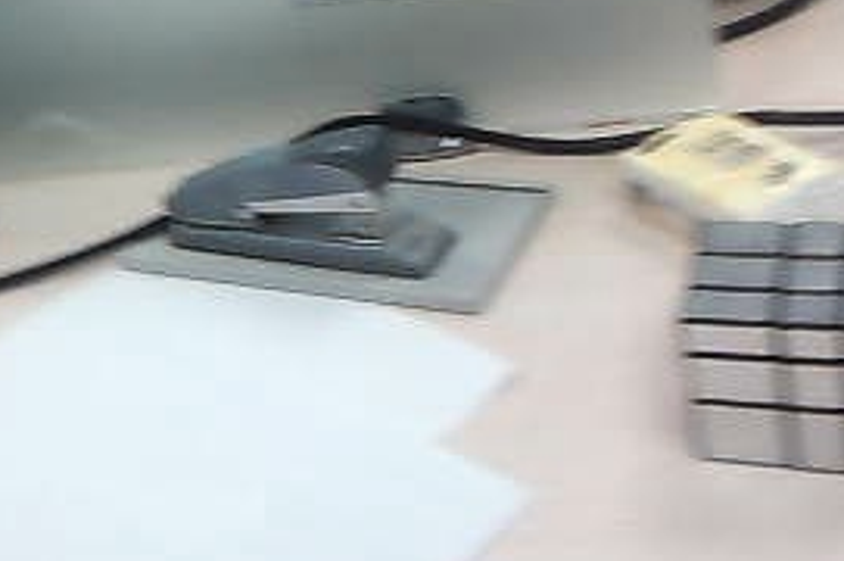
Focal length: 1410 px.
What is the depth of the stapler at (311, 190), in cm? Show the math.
Physical size ~ 5.6 cm
Endpoints: (311, 138), (311, 263)
Size in pixels = 263 - 138 = 125 px
Depth = focal length * physical size / size in pixels = 1410 * 5.6 / 125 = 63.2 cm
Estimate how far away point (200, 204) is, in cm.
64.2
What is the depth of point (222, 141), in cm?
73.4
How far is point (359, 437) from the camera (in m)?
0.516
